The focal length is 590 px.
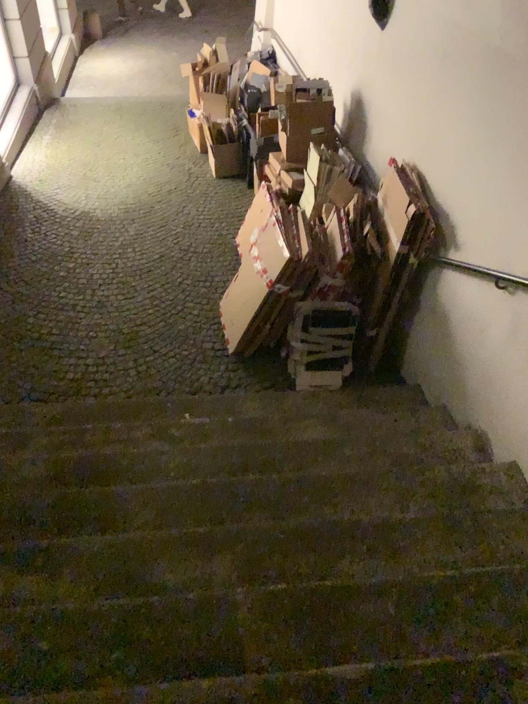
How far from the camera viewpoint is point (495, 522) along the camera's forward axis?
7.58ft

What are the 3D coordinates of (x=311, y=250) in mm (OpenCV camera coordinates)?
(298, -587, 3639)

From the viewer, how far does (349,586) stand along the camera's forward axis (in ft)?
6.17

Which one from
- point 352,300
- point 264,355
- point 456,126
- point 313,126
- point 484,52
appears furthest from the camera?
point 313,126

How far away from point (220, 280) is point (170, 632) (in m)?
3.24

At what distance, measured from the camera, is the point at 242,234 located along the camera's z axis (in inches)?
162

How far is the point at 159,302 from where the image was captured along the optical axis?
14.6ft

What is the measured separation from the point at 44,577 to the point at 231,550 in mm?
645

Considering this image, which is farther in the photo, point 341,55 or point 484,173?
point 341,55

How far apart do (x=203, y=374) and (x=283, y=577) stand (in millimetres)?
2031

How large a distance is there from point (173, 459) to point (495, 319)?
1641 mm

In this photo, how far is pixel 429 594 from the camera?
188cm

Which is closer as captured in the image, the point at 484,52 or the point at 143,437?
the point at 484,52

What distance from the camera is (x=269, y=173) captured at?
4914 mm

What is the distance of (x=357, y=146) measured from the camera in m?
4.38

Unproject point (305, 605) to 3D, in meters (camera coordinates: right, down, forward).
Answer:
(0.13, 0.81, 1.83)

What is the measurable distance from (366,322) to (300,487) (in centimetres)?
158

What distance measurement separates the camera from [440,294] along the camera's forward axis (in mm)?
3270

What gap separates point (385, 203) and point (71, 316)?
236 cm

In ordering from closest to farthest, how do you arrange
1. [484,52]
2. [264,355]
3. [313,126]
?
[484,52] < [264,355] < [313,126]

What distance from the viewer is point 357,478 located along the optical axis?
2572 mm

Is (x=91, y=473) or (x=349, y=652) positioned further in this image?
(x=91, y=473)

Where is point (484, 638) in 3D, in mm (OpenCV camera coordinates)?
(651, 864, 1724)
